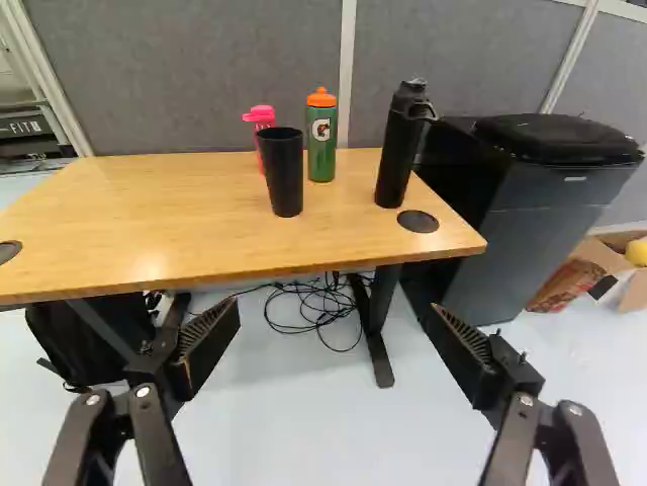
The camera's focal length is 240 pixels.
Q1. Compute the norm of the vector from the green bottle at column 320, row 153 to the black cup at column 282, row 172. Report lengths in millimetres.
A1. 200mm

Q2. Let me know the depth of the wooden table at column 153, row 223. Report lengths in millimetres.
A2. 509mm

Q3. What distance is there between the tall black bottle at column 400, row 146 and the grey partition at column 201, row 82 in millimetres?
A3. 666mm

